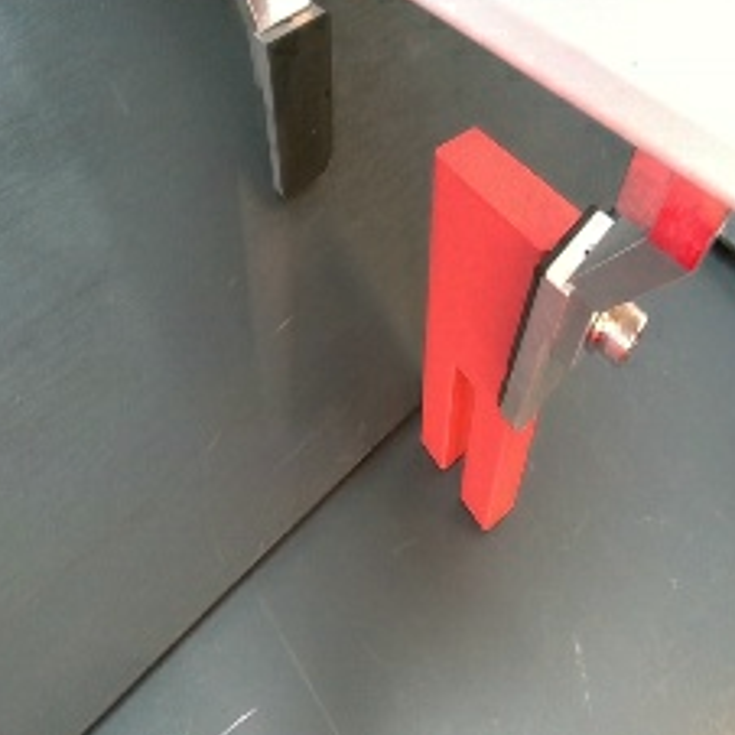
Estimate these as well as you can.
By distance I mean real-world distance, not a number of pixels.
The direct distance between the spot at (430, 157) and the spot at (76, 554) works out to six inches.
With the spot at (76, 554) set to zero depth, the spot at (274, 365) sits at one inch.
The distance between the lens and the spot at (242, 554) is seven inches.
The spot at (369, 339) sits eight inches from the camera.
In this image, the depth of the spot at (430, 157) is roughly eight inches.
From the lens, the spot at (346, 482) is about eight inches away.
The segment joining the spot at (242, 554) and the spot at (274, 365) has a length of two inches.
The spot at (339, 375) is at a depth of seven inches.
